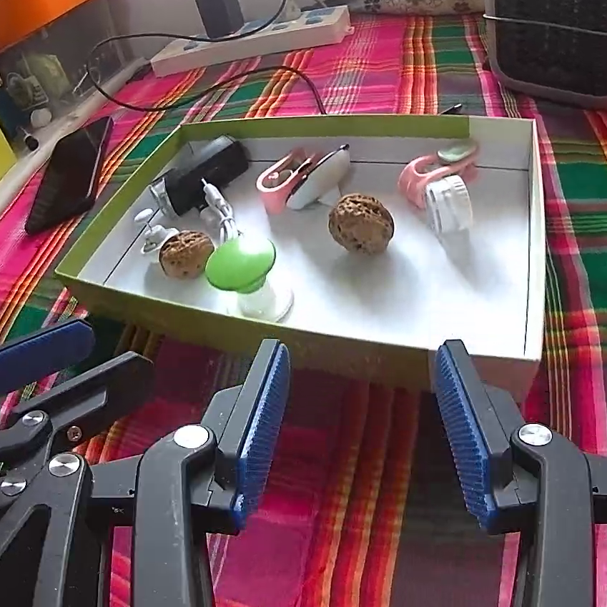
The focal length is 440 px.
Query: Teleop here, how wide is the walnut at pixel (359,218) so I can set the jaws?
(A) 1.2 inches (B) 2.5 inches
Result: (A)
Query: Which sits closer to the camera, the green knob at pixel (239,267) or the phone, in this frame?
(A) the phone (B) the green knob
Result: (B)
Query: Estimate the distance between the camera and the box at pixel (370,318).
(A) 7.6 inches (B) 5.0 inches (C) 3.2 inches
Result: (A)
